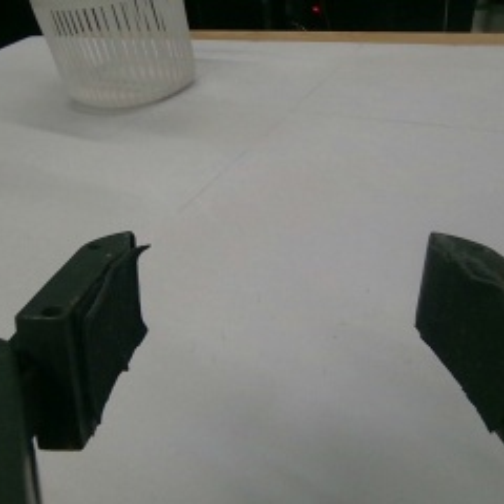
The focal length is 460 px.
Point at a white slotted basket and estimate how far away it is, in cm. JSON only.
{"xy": [118, 40], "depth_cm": 34.8}
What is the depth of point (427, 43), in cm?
40.2
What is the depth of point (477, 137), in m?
0.269
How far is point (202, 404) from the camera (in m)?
0.162
